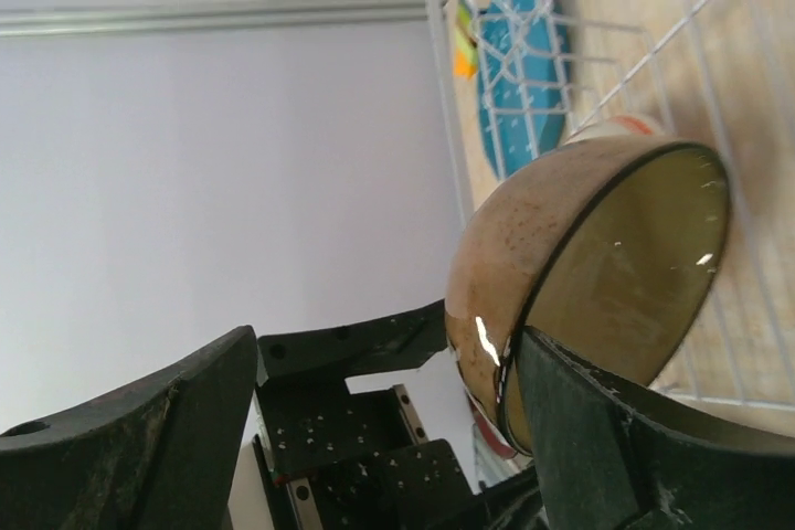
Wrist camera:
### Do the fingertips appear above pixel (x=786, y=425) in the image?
yes

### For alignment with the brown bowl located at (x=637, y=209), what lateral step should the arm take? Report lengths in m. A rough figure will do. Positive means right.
0.10

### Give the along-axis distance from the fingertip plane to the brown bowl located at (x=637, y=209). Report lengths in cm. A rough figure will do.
6

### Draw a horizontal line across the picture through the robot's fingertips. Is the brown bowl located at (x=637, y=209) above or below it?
above

